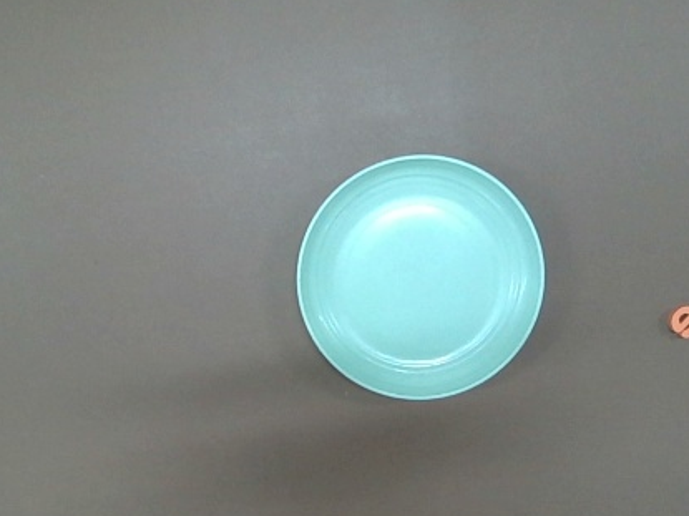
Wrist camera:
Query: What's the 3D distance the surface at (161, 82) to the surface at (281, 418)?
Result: approximately 30.0 centimetres
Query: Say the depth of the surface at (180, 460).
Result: approximately 55.0 centimetres
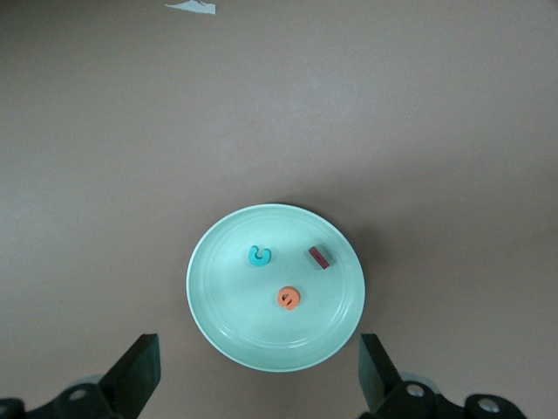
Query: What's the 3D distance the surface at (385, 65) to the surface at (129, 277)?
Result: approximately 37.7 centimetres
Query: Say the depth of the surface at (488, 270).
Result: approximately 37.6 centimetres
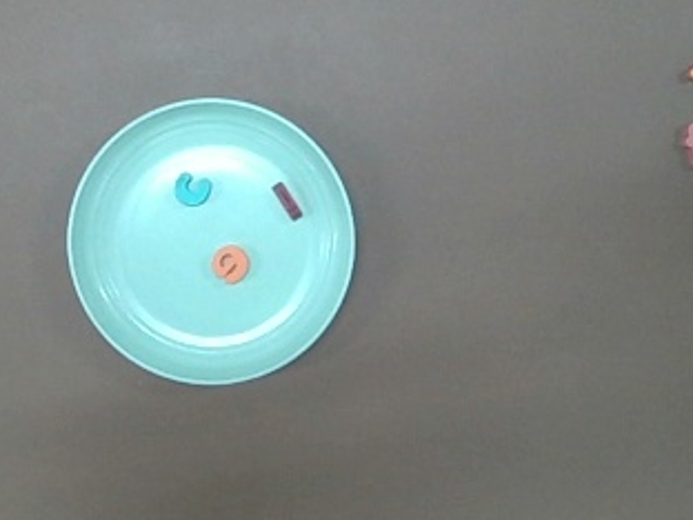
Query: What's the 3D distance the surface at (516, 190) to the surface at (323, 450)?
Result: approximately 23.2 centimetres
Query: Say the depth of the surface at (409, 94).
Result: approximately 61.6 centimetres
